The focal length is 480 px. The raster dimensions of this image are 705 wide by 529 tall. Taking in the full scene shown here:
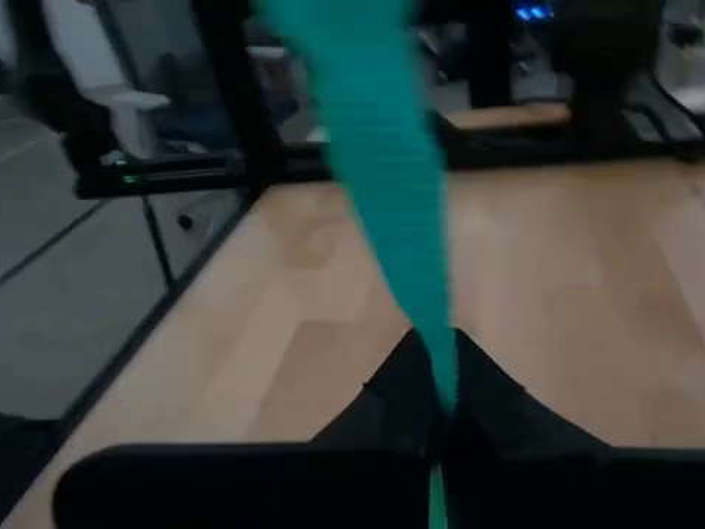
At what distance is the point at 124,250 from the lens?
7.178ft

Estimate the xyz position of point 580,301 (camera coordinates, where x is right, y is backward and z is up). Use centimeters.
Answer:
(15.4, -31.2, -2.5)

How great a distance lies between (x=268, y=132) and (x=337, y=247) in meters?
0.20

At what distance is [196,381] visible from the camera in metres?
0.33

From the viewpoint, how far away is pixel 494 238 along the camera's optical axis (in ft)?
1.29

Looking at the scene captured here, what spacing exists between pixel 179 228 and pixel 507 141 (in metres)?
2.04

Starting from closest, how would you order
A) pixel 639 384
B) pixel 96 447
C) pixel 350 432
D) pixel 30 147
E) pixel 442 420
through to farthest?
1. pixel 350 432
2. pixel 442 420
3. pixel 639 384
4. pixel 96 447
5. pixel 30 147

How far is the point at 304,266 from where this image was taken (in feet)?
1.36

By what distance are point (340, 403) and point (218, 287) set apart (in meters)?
0.18

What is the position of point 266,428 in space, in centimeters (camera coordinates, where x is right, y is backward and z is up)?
(-5.0, -28.2, -9.6)

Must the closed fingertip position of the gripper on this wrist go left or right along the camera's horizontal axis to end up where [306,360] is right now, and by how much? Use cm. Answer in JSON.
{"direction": "left", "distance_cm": 4.8}

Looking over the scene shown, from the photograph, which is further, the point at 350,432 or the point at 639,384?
the point at 639,384

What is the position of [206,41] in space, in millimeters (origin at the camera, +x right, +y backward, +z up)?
(-146, -490, 224)

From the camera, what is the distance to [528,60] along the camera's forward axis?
0.85 meters

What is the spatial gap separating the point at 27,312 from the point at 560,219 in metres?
2.09

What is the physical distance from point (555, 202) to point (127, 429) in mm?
377

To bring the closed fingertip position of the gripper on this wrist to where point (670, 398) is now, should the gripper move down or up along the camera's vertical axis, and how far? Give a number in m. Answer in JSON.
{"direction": "down", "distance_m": 0.051}

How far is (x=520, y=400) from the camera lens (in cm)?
7.0

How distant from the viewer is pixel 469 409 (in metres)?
0.07

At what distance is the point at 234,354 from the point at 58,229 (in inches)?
98.22

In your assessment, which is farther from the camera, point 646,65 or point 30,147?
point 30,147

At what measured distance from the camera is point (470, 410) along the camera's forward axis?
6.9cm

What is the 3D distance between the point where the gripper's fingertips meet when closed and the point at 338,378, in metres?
0.20

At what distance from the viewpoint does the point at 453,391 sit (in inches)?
3.10

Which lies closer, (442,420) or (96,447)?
(442,420)

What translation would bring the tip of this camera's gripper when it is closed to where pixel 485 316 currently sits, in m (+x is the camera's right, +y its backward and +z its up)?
(0.073, -0.211, -0.016)

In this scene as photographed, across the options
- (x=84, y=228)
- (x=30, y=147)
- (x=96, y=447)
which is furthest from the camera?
(x=30, y=147)
